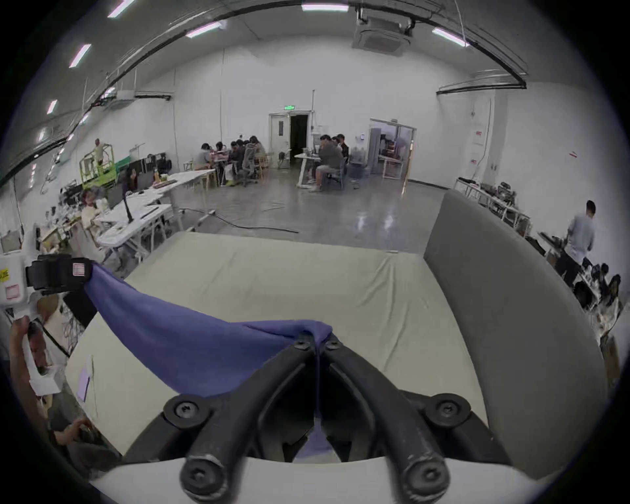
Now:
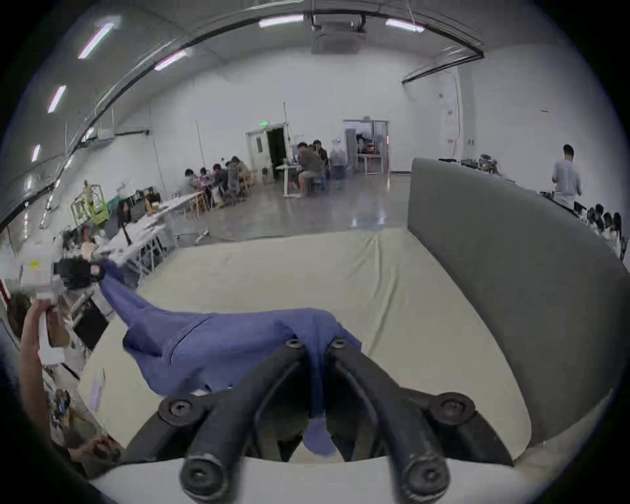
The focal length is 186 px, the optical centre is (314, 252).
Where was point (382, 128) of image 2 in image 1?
[408, 134]
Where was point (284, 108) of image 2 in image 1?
[312, 95]
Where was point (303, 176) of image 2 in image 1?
[321, 170]
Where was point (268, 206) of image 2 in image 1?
[280, 194]
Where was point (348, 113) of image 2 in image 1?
[377, 113]
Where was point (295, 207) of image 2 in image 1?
[307, 199]
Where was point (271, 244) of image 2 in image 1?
[282, 247]
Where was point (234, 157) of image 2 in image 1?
[253, 137]
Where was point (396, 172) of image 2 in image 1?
[413, 180]
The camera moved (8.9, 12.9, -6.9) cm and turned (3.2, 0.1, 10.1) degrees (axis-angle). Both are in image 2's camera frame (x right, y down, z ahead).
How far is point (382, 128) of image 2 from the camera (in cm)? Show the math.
Match in image 1: (408, 134)
Lens distortion: too large to triangulate
Depth by eye ~ 562.3 cm
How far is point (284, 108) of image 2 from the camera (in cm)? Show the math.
Match in image 1: (312, 95)
Lens distortion: too large to triangulate
Depth by eye ~ 523.2 cm
